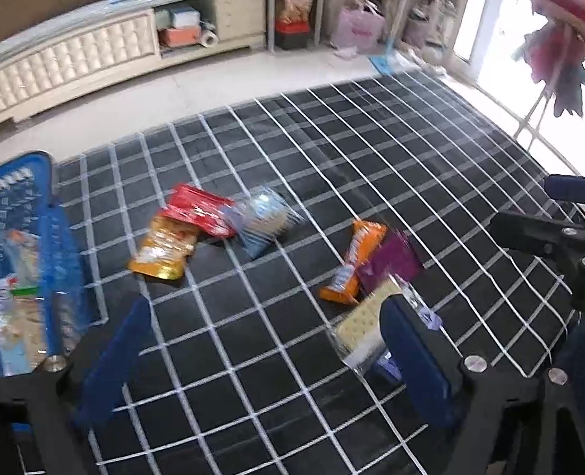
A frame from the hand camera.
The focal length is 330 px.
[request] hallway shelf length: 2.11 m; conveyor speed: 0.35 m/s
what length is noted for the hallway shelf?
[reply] The hallway shelf is noted as 2.11 m long.
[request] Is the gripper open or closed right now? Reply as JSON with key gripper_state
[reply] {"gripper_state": "open"}
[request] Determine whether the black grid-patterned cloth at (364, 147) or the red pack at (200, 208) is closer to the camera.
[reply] The red pack.
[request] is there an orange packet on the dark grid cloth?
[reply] Yes, there's an orange packet on the cloth.
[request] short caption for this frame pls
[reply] Small colourful packets on a dark grid-patterned cloth
